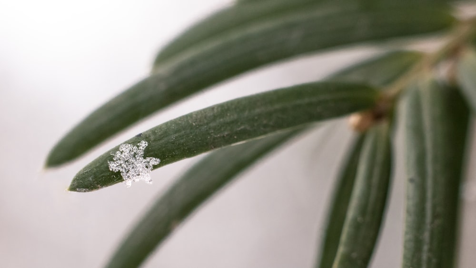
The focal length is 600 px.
Q: How far from the white frost crystal @ column 133, row 163 is the narrow pointed leaf @ column 236, row 124?
A: 0.007 m.
Q: What's the depth of the narrow pointed leaf @ column 236, row 124 in this frame?
A: 0.038 m.
Q: Now find how far point column 366, row 197 is from point column 431, row 179.
A: 0.005 m.
Q: Check: point column 431, row 179 nearer than 0.08 m to camera? Reply YES or NO.
A: YES.
Q: The white frost crystal @ column 133, row 163 is how far from the camera?
A: 0.034 m.
Q: Please tell me the depth of point column 366, row 197 as seen from the camera.
A: 0.045 m.
Q: Work out how far point column 202, row 70 is from point column 252, row 42.
A: 0.005 m.
Q: Need depth of point column 202, row 70 from the camera.
A: 0.047 m.
